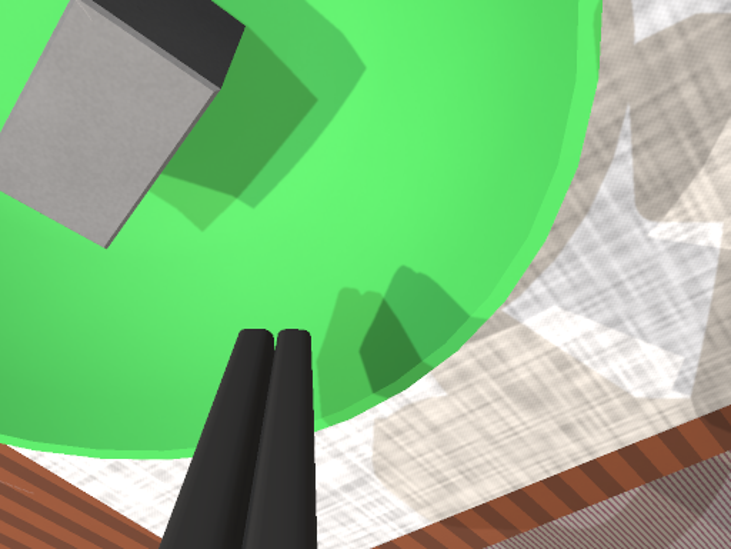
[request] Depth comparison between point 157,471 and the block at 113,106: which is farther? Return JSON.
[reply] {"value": "point 157,471"}
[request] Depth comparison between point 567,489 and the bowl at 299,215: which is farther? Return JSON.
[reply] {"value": "point 567,489"}
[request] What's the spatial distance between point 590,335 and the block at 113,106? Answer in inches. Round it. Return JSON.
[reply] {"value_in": 5}
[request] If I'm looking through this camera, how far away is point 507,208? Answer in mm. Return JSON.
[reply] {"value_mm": 116}
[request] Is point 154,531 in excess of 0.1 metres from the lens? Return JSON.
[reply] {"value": true}
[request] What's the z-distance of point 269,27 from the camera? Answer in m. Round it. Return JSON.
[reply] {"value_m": 0.13}
